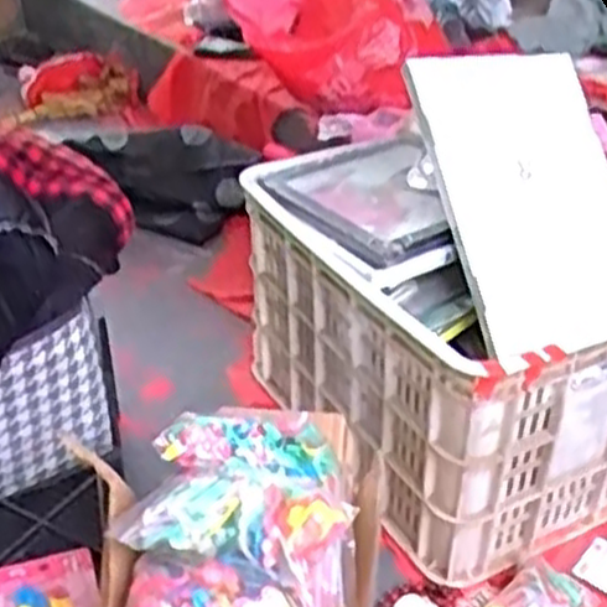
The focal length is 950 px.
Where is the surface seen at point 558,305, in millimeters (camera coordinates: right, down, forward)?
(262, 2, 965)

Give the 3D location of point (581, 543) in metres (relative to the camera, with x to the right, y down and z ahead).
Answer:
(0.326, 0.280, 1.078)

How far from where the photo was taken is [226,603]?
63.9 centimetres

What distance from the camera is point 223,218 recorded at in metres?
1.678

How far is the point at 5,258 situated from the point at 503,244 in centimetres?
51.1

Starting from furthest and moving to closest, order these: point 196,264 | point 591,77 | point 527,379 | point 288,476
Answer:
1. point 591,77
2. point 196,264
3. point 527,379
4. point 288,476

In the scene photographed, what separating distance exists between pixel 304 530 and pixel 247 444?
0.378 ft

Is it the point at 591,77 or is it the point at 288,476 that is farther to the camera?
the point at 591,77

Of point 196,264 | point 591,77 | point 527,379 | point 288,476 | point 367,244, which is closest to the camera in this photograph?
point 288,476

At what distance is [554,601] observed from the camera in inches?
37.59

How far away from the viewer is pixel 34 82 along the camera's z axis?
7.083ft

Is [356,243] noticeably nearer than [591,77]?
Yes

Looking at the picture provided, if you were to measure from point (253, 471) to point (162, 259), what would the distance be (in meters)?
0.994

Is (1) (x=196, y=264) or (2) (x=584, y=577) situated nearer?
(2) (x=584, y=577)

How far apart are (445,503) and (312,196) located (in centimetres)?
41.0

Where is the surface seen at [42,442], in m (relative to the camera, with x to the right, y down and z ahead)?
(-0.235, 0.126, 0.859)

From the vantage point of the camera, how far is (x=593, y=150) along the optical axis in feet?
3.538

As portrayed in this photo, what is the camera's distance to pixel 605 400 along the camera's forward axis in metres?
0.988

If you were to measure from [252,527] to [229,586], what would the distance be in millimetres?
47

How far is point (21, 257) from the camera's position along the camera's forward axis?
752mm

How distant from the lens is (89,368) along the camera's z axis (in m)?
0.848

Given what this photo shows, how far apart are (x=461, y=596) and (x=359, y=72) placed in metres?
0.875

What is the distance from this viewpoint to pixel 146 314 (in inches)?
58.34
